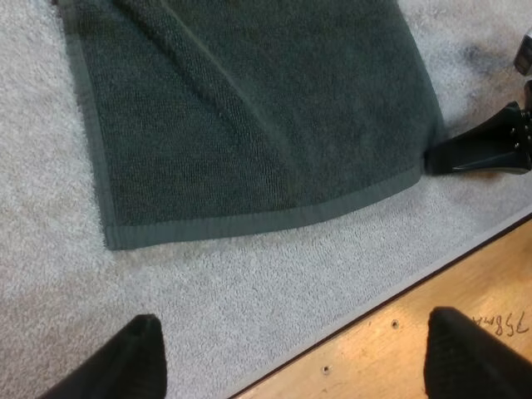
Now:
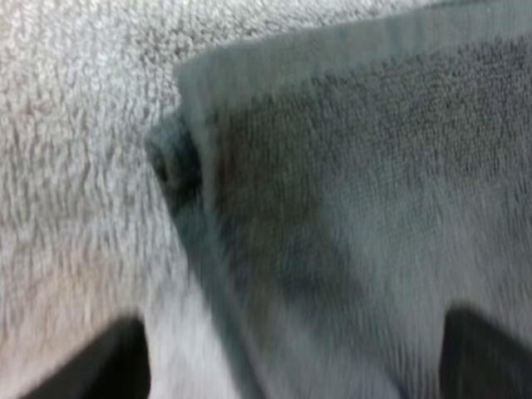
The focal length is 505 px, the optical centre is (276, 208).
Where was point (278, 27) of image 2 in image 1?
out of view
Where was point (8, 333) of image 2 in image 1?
out of view
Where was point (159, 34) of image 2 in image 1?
out of view
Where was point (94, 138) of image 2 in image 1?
out of view
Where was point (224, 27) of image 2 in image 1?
out of view
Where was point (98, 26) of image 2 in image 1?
out of view
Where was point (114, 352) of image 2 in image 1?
on the gripper
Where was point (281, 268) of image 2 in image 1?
[87, 29]
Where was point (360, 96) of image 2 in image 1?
out of view
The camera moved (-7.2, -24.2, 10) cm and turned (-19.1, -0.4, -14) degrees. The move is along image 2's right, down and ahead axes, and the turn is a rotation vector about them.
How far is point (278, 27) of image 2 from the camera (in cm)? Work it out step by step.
Same point in image 1: out of view, so can't triangulate
Depth by eye ≈ 13.5 cm
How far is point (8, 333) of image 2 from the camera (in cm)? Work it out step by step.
Same point in image 1: out of view, so can't triangulate
Depth by eye ≈ 12.7 cm
